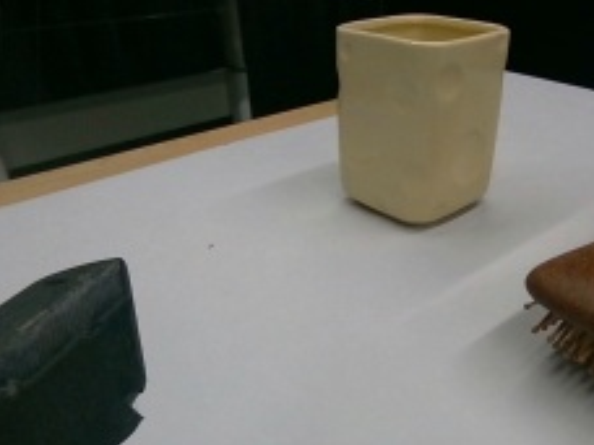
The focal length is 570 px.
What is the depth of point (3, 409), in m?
0.060
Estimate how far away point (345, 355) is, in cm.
25.2
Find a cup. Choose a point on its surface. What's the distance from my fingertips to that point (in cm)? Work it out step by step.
Where the fingertips would meet: at (431, 334), depth ≈ 11.2 cm
Cup: at (420, 61), depth ≈ 29.4 cm
Forward = object depth - fingertip depth = 29.4 - 11.2 = 18.2 cm
Right of the fingertips ≈ 1.2 cm
Down from the fingertips ≈ -13.2 cm
Straight-line distance = √(forward² + right² + down²) = √(18.2² + 1.2² + (-13.2)²) = 22.5 cm
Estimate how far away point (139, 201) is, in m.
0.388
